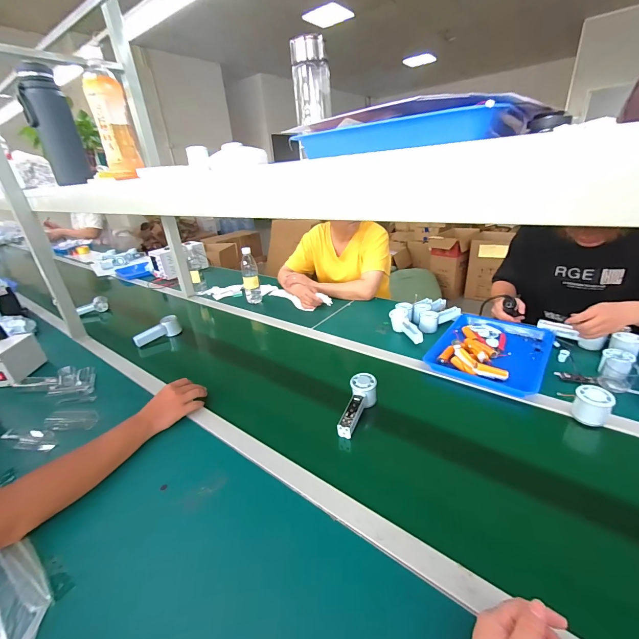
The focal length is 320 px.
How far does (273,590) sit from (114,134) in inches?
33.00

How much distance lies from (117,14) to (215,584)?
1643 mm

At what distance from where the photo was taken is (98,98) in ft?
2.008

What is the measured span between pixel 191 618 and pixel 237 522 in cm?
11.9

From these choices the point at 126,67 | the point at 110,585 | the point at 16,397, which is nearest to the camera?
the point at 110,585

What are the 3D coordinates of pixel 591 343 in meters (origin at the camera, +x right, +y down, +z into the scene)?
(0.734, 0.066, 0.851)

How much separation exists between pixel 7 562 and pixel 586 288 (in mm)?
1554

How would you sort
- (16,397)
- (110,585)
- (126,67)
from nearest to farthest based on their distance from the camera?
1. (110,585)
2. (16,397)
3. (126,67)

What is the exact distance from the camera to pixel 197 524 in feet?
1.679

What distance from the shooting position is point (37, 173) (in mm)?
1374

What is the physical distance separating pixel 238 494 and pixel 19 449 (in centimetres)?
55.4

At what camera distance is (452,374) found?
2.606ft

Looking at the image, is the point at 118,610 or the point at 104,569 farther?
the point at 104,569

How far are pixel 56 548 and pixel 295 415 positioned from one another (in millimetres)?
474

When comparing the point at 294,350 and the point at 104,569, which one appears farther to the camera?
the point at 294,350

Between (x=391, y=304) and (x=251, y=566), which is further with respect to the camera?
(x=391, y=304)

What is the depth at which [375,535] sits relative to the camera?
46.2 cm

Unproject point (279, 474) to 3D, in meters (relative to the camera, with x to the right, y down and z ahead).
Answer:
(-0.071, 0.275, 0.558)

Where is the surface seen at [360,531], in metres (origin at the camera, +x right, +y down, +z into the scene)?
(0.060, 0.316, 0.469)

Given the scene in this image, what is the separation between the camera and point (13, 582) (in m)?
0.453

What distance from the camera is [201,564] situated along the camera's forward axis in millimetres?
466

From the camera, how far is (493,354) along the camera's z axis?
83.7cm

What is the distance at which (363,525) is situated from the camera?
476 mm
